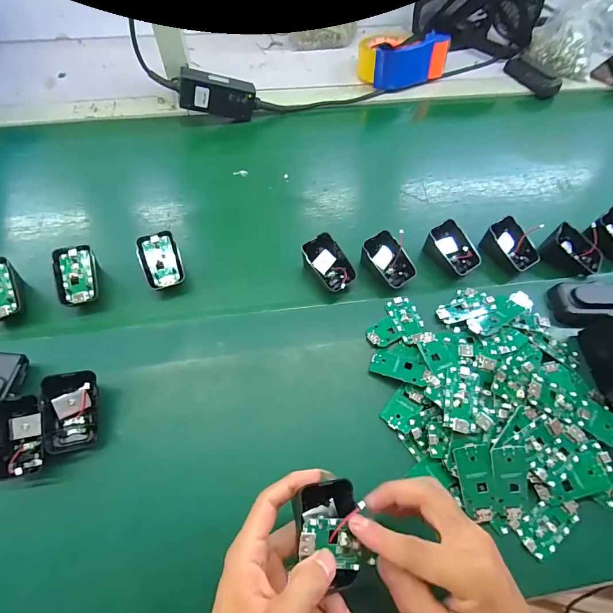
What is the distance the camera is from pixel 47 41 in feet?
2.437

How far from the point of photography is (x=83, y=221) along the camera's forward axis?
49.7 cm

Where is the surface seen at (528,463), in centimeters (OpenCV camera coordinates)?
(20.4, 14.5, 33.0)

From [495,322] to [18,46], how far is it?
1.017 meters

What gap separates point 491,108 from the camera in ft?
2.331

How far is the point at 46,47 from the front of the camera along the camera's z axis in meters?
0.732

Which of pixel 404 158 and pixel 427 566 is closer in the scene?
pixel 427 566

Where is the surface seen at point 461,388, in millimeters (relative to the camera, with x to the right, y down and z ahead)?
(153, 80, 352)

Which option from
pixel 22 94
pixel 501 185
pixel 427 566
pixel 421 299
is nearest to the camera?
pixel 427 566

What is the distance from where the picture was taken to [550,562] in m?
0.314

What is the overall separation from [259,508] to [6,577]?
239 millimetres

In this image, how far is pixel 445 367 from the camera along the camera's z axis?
1.198 feet

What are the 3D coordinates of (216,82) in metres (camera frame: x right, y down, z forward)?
(-0.140, -0.347, 0.557)

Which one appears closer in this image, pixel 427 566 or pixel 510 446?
pixel 427 566

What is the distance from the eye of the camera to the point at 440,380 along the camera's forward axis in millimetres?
358

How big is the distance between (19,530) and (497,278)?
0.570 metres

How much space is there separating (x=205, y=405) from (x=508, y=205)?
0.502m

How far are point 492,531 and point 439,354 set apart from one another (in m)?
0.164

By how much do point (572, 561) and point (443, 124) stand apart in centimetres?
72.4

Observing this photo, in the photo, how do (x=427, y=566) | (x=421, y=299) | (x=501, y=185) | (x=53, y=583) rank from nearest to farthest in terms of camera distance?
(x=427, y=566) < (x=53, y=583) < (x=421, y=299) < (x=501, y=185)

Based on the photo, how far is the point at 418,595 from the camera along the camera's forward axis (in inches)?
9.18

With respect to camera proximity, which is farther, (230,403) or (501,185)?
(501,185)

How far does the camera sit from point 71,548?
0.311 m
